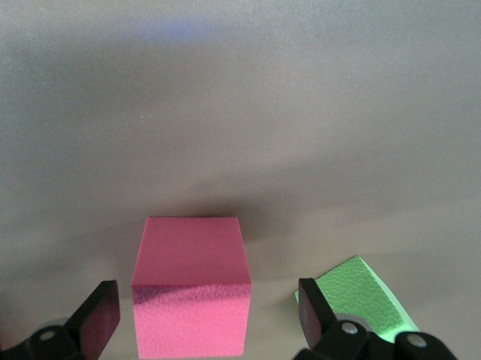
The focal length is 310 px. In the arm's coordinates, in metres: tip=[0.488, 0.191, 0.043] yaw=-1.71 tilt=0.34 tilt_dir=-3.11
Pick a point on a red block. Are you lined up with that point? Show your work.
Red block: pixel (190, 293)
Where the gripper would land: (210, 282)
Offset right in the image ~ -0.010 m
Offset up in the image ~ 0.005 m, ignoring height (the point only appears below the landing spot because of the viewpoint)
Image right, in the arm's axes = (cos(yaw), sin(yaw)) = (cos(-1.71), sin(-1.71)) = (-0.139, -0.990)
Image up, in the arm's axes = (-sin(yaw), cos(yaw)) = (0.990, -0.139)
Move = offset right * image right + offset up * image up = -0.010 * (-0.139, -0.990) + 0.005 * (0.990, -0.139) = (0.006, 0.009) m
New position = tip + move = (0.488, 0.191) + (0.006, 0.009) = (0.494, 0.200) m
Distance to move = sqrt(0.006**2 + 0.009**2) = 0.011 m
Lined up (within 0.02 m)? 0.011 < 0.02, so yes
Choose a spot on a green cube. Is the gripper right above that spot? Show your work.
Green cube: pixel (362, 293)
Where the gripper would land: (210, 282)
Offset right in the image ~ 0.102 m
Offset up in the image ~ -0.038 m
Image right, in the arm's axes = (cos(yaw), sin(yaw)) = (cos(-1.71), sin(-1.71)) = (-0.139, -0.990)
Image up, in the arm's axes = (-sin(yaw), cos(yaw)) = (0.990, -0.139)
Move = offset right * image right + offset up * image up = 0.102 * (-0.139, -0.990) + (-0.038) * (0.990, -0.139) = (-0.052, -0.096) m
New position = tip + move = (0.488, 0.191) + (-0.052, -0.096) = (0.436, 0.095) m
Distance to move = sqrt((-0.052)**2 + (-0.096)**2) = 0.109 m
Lined up (within 0.02 m)? 0.109 >= 0.02, so no
